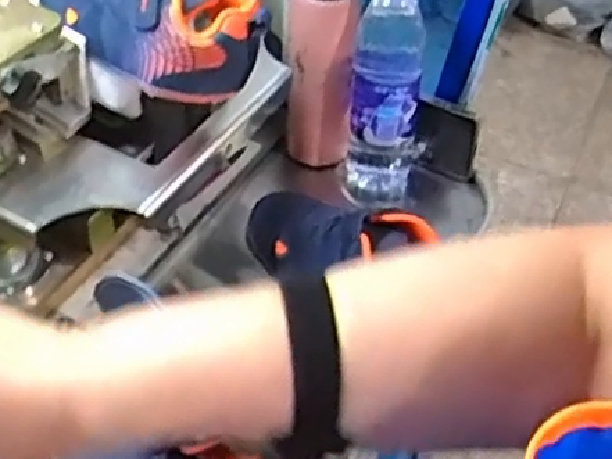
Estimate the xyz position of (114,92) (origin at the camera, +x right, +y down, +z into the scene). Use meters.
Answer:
(-0.143, -0.103, 0.630)

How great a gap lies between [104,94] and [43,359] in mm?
323

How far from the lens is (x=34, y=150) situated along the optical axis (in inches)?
25.20

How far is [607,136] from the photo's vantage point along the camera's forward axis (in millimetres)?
2188

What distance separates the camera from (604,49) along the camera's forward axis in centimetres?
247.9

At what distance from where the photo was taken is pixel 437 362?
362 millimetres

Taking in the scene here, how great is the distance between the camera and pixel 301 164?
857 millimetres

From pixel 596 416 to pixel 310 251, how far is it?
500 mm

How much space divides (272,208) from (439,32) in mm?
1902

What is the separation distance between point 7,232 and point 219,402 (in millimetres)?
312

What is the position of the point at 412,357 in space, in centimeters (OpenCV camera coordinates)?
(4.3, 5.1, 36.2)

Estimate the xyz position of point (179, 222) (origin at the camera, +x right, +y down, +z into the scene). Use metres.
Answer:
(-0.117, -0.008, 0.793)

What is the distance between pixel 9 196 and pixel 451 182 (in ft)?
1.38

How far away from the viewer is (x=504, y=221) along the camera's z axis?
1883mm

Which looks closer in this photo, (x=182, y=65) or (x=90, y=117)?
(x=182, y=65)

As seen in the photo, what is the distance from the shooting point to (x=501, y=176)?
1.97 m

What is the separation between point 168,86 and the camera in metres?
0.58

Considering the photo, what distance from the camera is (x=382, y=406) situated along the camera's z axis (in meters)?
0.37

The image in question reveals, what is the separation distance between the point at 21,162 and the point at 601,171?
5.386ft
